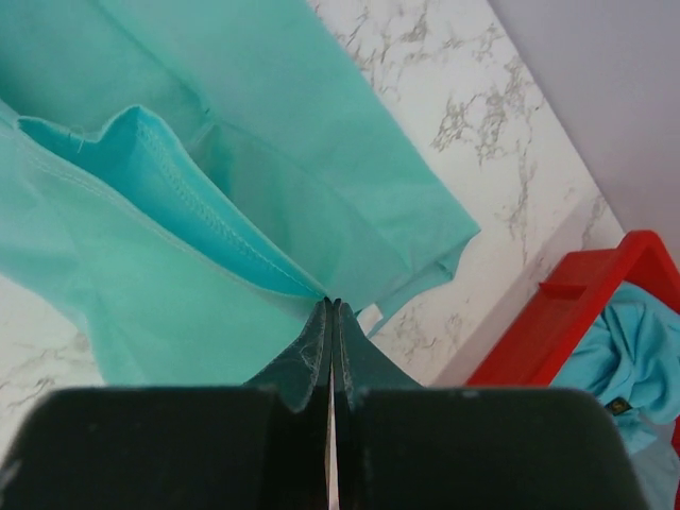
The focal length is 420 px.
Question: Seen from the camera, which is farther off, the point at <411, 266> or the point at <176, 462>?
Answer: The point at <411, 266> is further.

Question: What's the 3D distance the point at <573, 104> to the point at <38, 24>? A rough figure will do.
Answer: Straight line: 42 centimeters.

Question: Is it the point at <485, 164> or the point at <136, 295> that's closer to the camera?
Answer: The point at <136, 295>, by the look of it.

Question: Could you work out the distance between the point at <411, 266> and the point at <627, 439>? A rough figure will do.
Answer: approx 22 centimeters

Question: Which one is closer up, the point at <573, 104> or the point at <38, 24>?
Answer: The point at <38, 24> is closer.

Question: How far off is the point at <627, 439> from whoever took this picture? A rough figure will do.
Answer: Depth: 33 centimeters.

